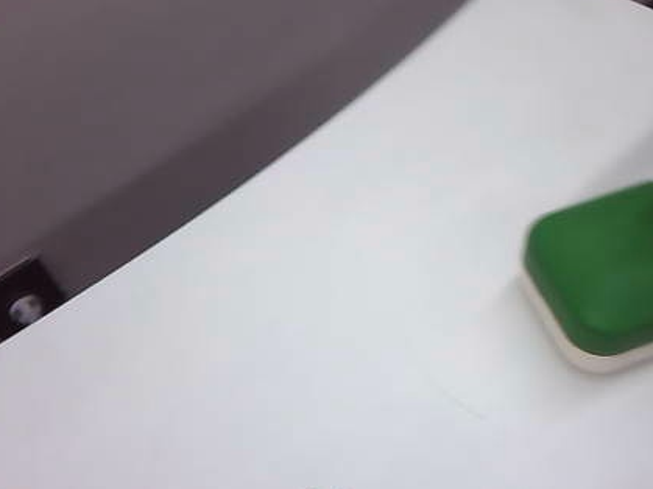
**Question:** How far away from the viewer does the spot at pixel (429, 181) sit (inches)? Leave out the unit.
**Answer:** 19.2

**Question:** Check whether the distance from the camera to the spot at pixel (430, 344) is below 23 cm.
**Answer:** no

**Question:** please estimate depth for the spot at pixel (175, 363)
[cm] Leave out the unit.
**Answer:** 42.6

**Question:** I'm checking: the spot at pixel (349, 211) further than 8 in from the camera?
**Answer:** yes

